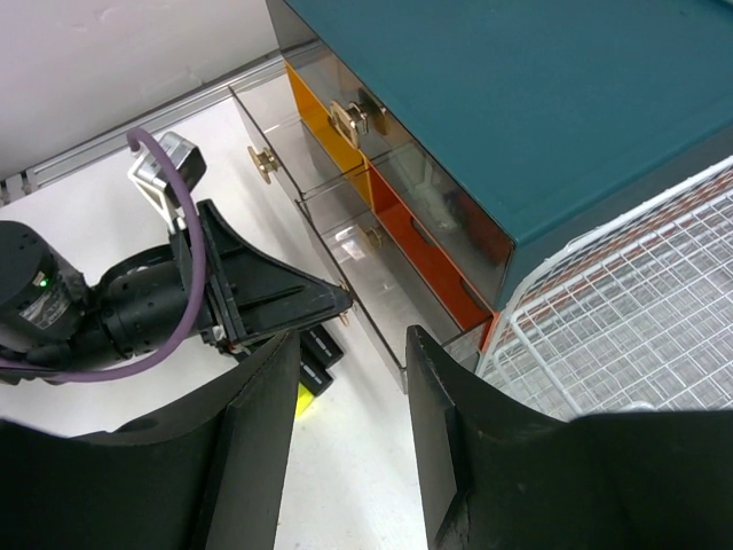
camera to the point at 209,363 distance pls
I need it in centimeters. 45.0
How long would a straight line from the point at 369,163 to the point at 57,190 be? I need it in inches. 19.0
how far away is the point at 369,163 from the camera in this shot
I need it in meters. 0.351
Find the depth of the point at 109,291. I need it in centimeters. 28.6
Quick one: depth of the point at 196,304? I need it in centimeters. 27.4
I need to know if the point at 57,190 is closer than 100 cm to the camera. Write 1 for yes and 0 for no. 1
